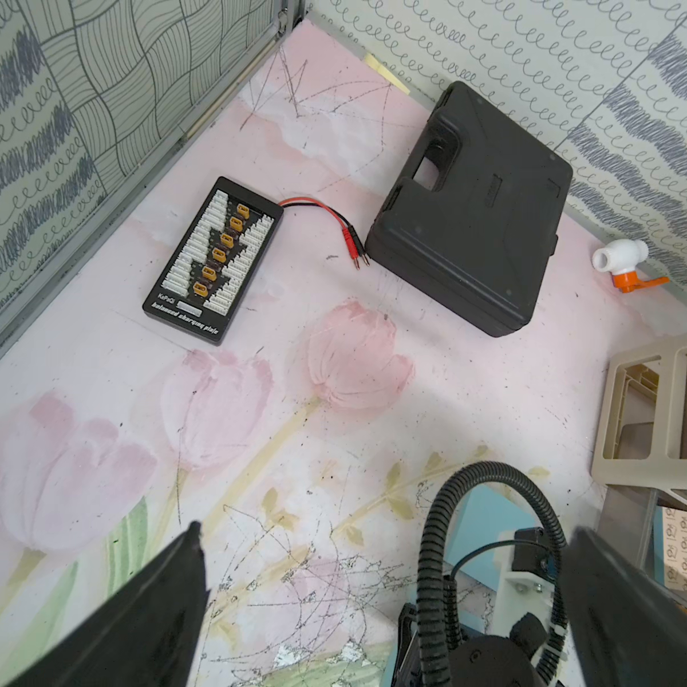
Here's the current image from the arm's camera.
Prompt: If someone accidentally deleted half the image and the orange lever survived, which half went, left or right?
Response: left

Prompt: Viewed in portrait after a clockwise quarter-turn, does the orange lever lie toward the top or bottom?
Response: bottom

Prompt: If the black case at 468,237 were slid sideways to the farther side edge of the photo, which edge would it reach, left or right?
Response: left

